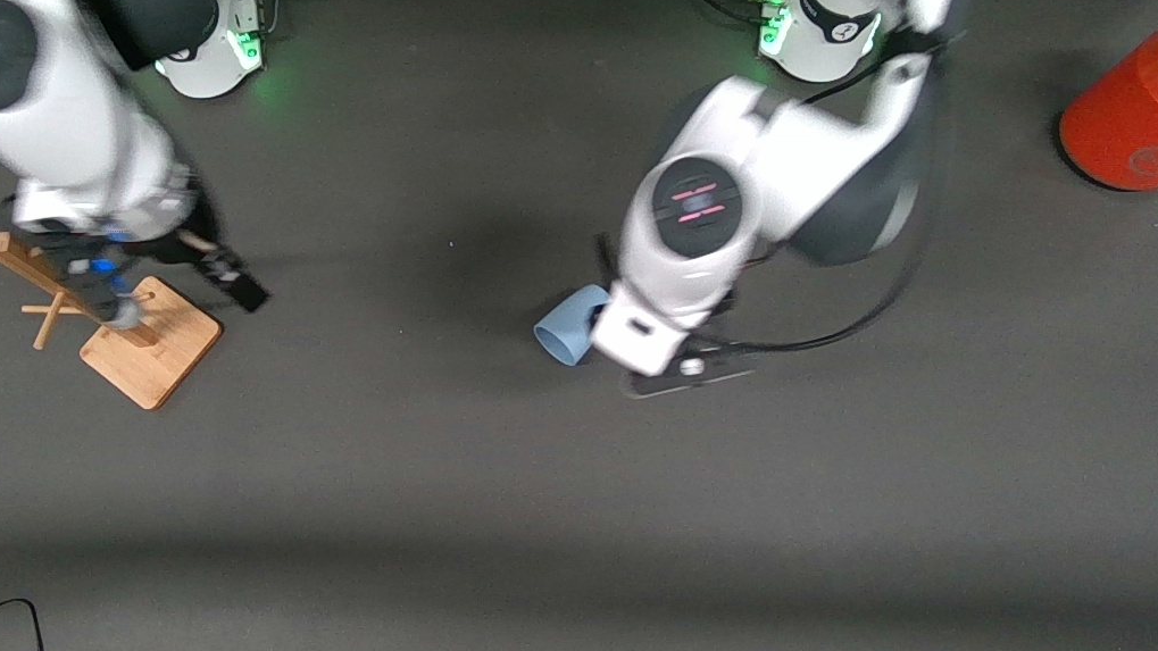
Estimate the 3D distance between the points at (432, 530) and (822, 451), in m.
0.543
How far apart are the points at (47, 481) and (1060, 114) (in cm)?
163.2
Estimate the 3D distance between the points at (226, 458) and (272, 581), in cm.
18.1
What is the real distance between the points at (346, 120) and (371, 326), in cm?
36.9
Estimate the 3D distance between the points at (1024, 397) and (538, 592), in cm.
72.5
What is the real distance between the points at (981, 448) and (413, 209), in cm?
88.0
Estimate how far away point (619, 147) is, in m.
1.200
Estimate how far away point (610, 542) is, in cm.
98.9
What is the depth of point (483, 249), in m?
1.148
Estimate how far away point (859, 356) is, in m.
1.060
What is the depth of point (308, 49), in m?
1.294
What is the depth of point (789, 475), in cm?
100.5
